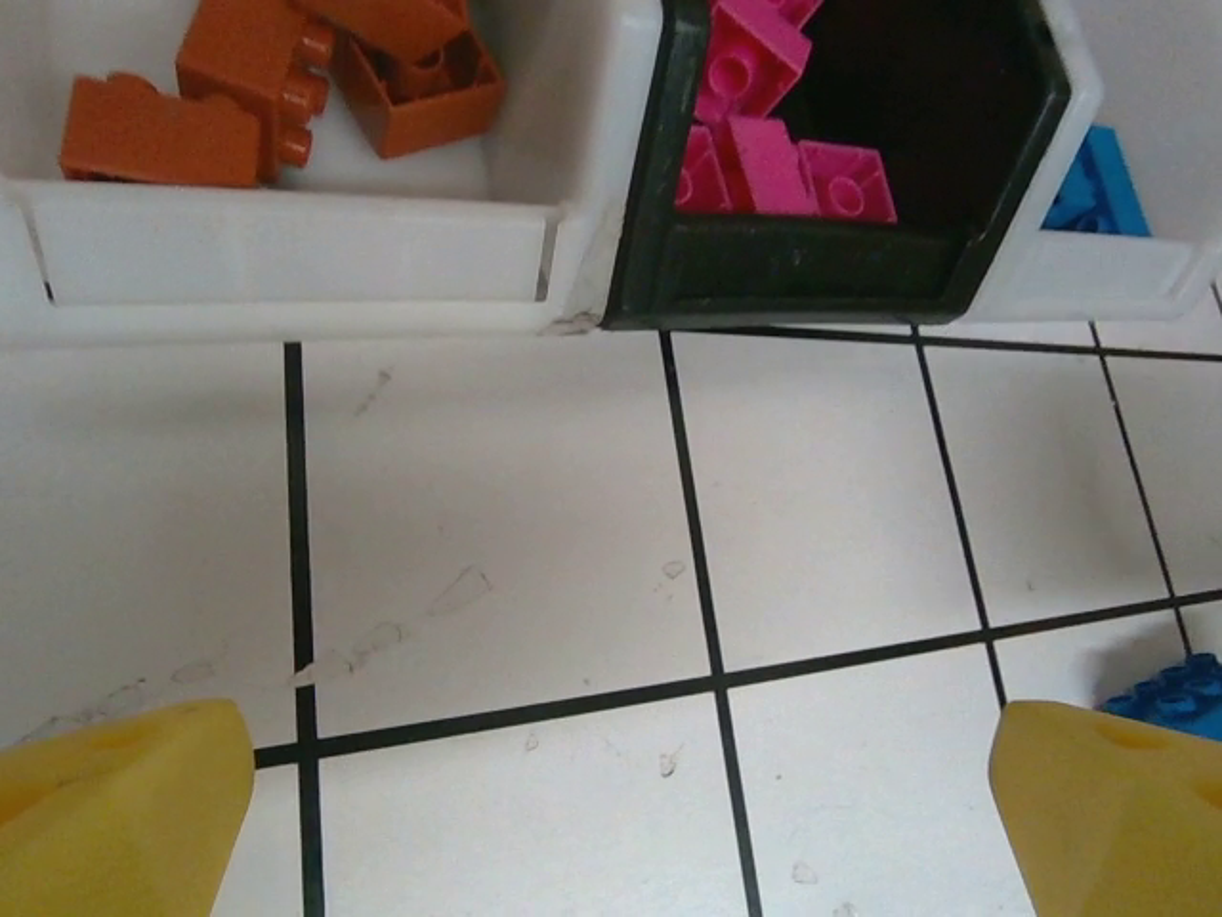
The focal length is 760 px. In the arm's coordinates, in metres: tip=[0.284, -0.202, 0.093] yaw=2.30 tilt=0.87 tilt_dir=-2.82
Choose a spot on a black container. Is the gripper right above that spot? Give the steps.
Black container: pixel (951, 86)
Spot straight below the gripper: (453, 725)
Offset right in the picture ≈ 0.114 m
Offset up in the picture ≈ 0.169 m
Picture right, in the arm's axes = (cos(yaw), sin(yaw)) = (cos(2.30), sin(2.30)) = (-0.666, 0.746)
Picture up, in the arm's axes = (-sin(yaw), cos(yaw)) = (-0.746, -0.666)
Move = offset right × picture right + offset up × picture up = 0.114 × (-0.666, 0.746) + 0.169 × (-0.746, -0.666) = (-0.202, -0.028) m
Goal = tip + move = (0.284, -0.202) + (-0.202, -0.028) = (0.082, -0.230) m
Distance to move = √((-0.202)² + (-0.028)²) = 0.204 m
Lined up (within 0.02 m)? 0.204 ≥ 0.02, so no
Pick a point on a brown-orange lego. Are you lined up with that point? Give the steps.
Brown-orange lego: pixel (128, 132)
Spot straight below the gripper: (453, 725)
Offset right in the picture ≈ -0.076 m
Offset up in the picture ≈ 0.105 m
Picture right, in the arm's axes = (cos(yaw), sin(yaw)) = (cos(2.30), sin(2.30)) = (-0.666, 0.746)
Picture up, in the arm's axes = (-sin(yaw), cos(yaw)) = (-0.746, -0.666)
Move = offset right × picture right + offset up × picture up = -0.076 × (-0.666, 0.746) + 0.105 × (-0.746, -0.666) = (-0.028, -0.127) m
Goal = tip + move = (0.284, -0.202) + (-0.028, -0.127) = (0.256, -0.329) m
Distance to move = √((-0.028)² + (-0.127)²) = 0.130 m
Lined up (within 0.02 m)? 0.130 ≥ 0.02, so no
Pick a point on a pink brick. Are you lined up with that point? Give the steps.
Pink brick: pixel (757, 58)
Spot straight below the gripper: (453, 725)
Offset right in the picture ≈ 0.068 m
Offset up in the picture ≈ 0.182 m
Picture right, in the arm's axes = (cos(yaw), sin(yaw)) = (cos(2.30), sin(2.30)) = (-0.666, 0.746)
Picture up, in the arm's axes = (-sin(yaw), cos(yaw)) = (-0.746, -0.666)
Move = offset right × picture right + offset up × picture up = 0.068 × (-0.666, 0.746) + 0.182 × (-0.746, -0.666) = (-0.181, -0.070) m
Goal = tip + move = (0.284, -0.202) + (-0.181, -0.070) = (0.103, -0.272) m
Distance to move = √((-0.181)² + (-0.070)²) = 0.194 m
Lined up (within 0.02 m)? 0.194 ≥ 0.02, so no
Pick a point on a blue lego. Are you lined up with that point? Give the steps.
Blue lego: pixel (1180, 698)
Spot straight below the gripper: (453, 725)
Offset right in the picture ≈ 0.221 m
Offset up in the picture ≈ 0.006 m
Picture right, in the arm's axes = (cos(yaw), sin(yaw)) = (cos(2.30), sin(2.30)) = (-0.666, 0.746)
Picture up, in the arm's axes = (-sin(yaw), cos(yaw)) = (-0.746, -0.666)
Move = offset right × picture right + offset up × picture up = 0.221 × (-0.666, 0.746) + 0.006 × (-0.746, -0.666) = (-0.152, 0.161) m
Goal = tip + move = (0.284, -0.202) + (-0.152, 0.161) = (0.132, -0.041) m
Distance to move = √((-0.152)² + 0.161²) = 0.221 m
Lined up (within 0.02 m)? 0.221 ≥ 0.02, so no
